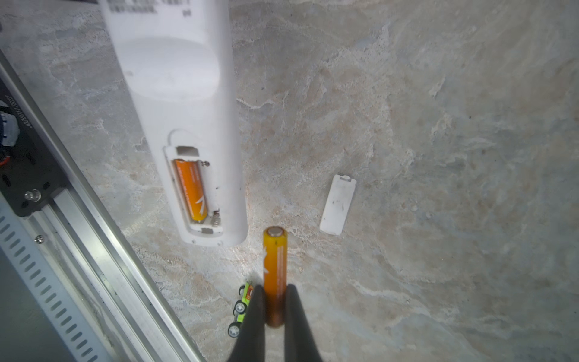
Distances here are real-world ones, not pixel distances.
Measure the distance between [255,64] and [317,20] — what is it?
8.1 cm

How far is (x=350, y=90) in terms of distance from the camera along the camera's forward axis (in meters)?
0.221

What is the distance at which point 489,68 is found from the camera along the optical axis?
21.2cm

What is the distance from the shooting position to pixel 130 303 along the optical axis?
0.245m

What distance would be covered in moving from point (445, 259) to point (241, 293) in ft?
0.747

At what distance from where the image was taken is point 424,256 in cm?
22.1

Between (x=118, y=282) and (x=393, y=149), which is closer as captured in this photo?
(x=393, y=149)

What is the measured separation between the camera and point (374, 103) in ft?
0.723

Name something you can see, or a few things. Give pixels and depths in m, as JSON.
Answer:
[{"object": "white battery cover", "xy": [338, 205], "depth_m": 0.218}]

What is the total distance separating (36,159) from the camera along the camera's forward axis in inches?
9.47

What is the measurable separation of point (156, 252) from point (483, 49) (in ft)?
1.363

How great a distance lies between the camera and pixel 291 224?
0.754ft

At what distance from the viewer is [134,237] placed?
243mm

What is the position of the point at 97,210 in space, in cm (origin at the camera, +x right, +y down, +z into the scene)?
(-21.4, 3.3, 24.6)

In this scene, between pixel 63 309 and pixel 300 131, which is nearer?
pixel 300 131

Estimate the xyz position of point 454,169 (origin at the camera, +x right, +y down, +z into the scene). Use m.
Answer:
(0.193, -0.012, 0.216)

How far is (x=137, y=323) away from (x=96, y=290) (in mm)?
64

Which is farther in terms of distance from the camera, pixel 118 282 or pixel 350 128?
pixel 118 282
